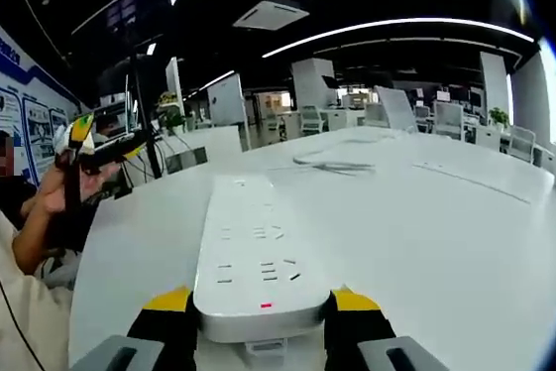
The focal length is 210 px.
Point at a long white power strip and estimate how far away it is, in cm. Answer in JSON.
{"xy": [260, 290], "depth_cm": 9.5}
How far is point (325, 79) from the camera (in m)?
3.98
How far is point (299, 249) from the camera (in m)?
0.13
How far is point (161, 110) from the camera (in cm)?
286.8
